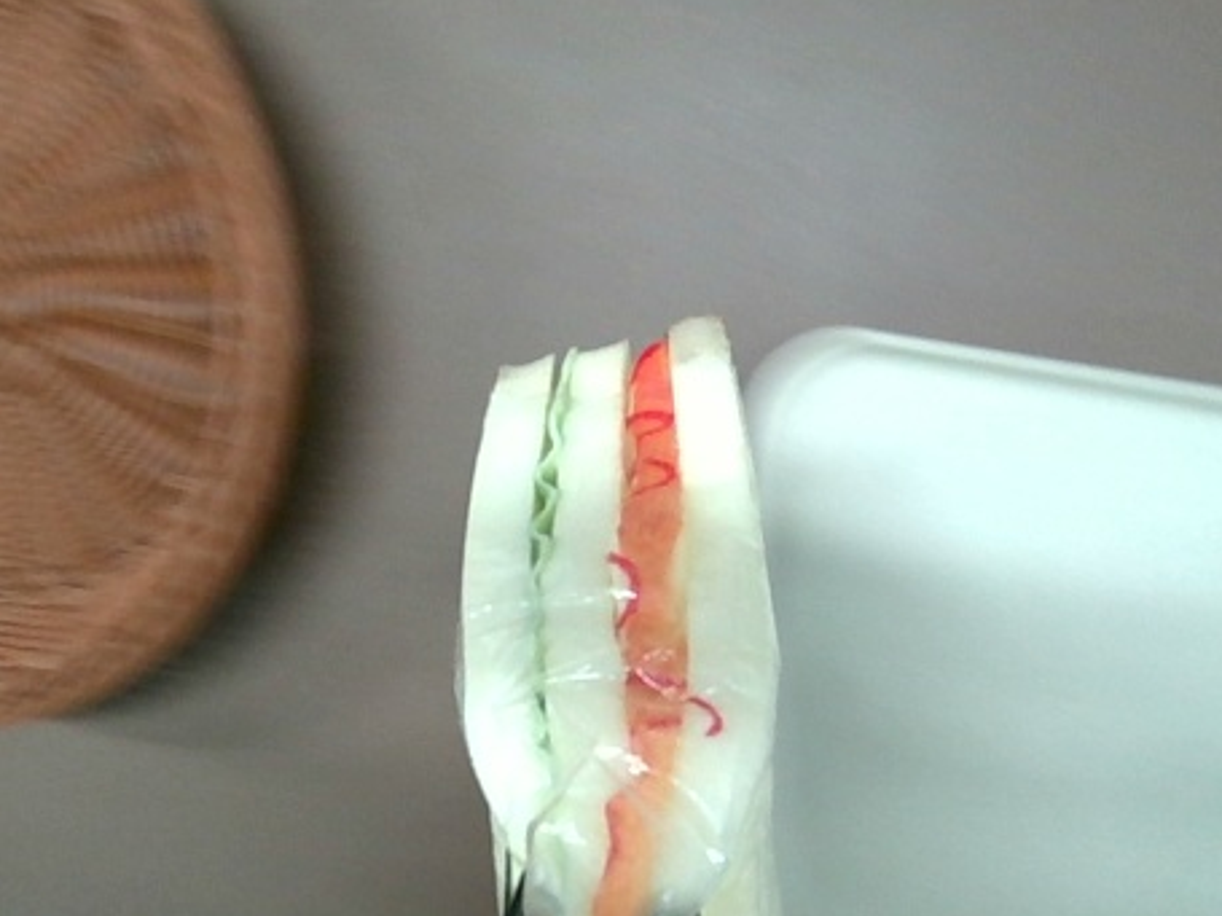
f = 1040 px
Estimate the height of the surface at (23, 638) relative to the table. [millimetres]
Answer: 31 millimetres.
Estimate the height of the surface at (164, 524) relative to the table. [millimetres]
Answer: 24 millimetres.
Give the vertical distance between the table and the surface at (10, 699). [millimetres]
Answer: 56 millimetres.
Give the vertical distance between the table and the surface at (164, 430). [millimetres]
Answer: 17 millimetres.
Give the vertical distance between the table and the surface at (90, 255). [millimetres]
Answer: 16 millimetres.
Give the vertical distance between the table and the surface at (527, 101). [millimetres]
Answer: 0 millimetres.
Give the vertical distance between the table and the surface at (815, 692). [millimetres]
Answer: 0 millimetres.
